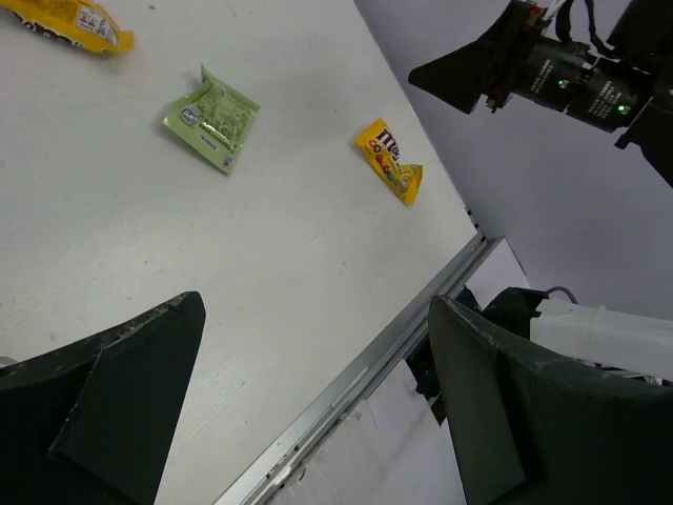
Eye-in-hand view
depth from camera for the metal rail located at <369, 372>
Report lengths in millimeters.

527 millimetres

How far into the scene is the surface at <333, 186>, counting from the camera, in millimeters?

573 millimetres

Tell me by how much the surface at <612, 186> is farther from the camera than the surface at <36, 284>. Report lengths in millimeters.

322 millimetres

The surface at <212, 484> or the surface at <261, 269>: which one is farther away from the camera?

the surface at <261, 269>

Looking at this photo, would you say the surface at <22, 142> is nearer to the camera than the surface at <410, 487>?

yes

